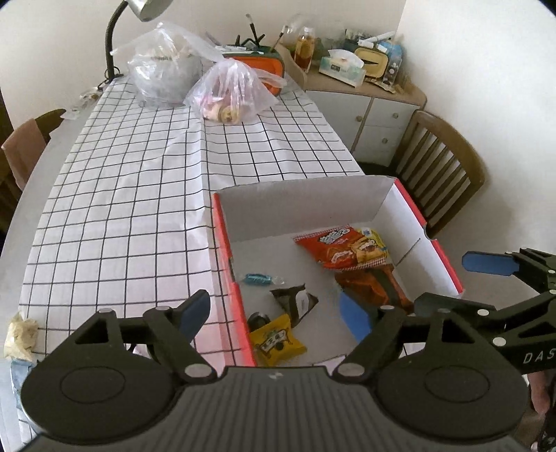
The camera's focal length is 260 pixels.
[request] Is point (249, 268) further away from the camera than the orange-brown bag at (374, 281)? True or false?
[reply] True.
[request] the depth at the dark wrapper at (295, 299), in m? Answer in a sentence.
[reply] Along the camera's viewing axis, the dark wrapper at (295, 299) is 0.298m out.
[request] Give the depth of the red chip bag at (342, 247) relative to the camera. [m] Answer in a sentence.
[reply] The camera is separated from the red chip bag at (342, 247) by 0.348m.
[request] How far off is point (430, 55) from whoever took this picture, in m? Answer in a sentence.
[reply] Point (430, 55) lies at roughly 0.770m from the camera.
